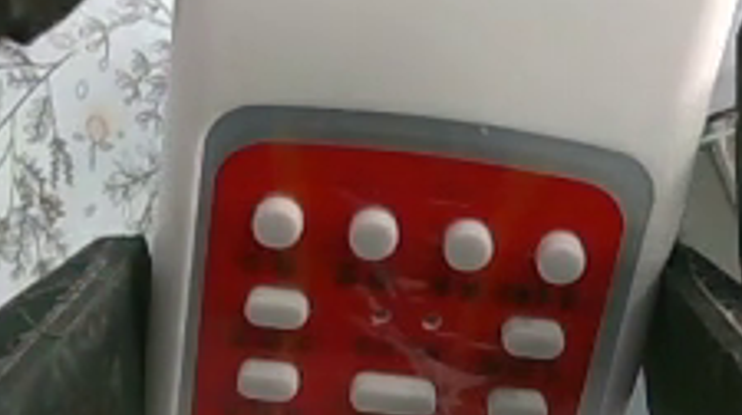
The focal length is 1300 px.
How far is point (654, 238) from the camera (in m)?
0.132
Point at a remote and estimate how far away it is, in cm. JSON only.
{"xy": [453, 24], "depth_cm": 12.2}
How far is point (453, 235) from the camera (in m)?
0.130
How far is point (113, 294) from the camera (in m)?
0.125
